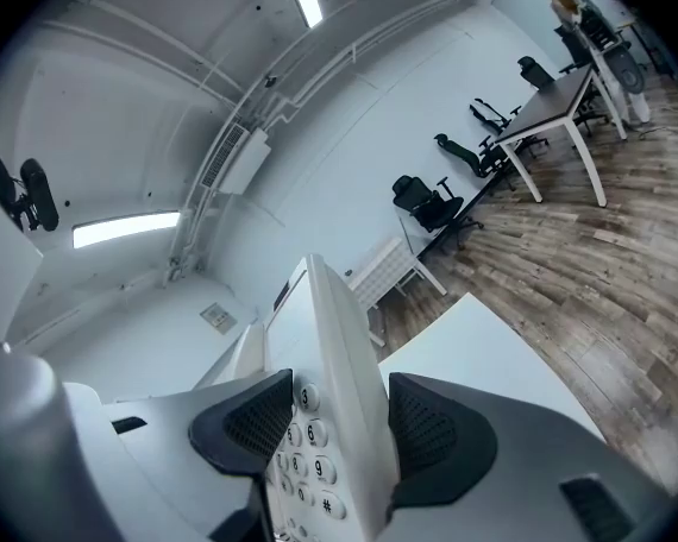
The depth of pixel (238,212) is 2.84m.
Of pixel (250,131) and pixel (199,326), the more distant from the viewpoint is pixel (199,326).
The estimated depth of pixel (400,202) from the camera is 2.37m.
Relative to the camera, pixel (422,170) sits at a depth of 2.30m.
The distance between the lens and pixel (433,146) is 2.16m.
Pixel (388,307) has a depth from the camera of 2.48m.
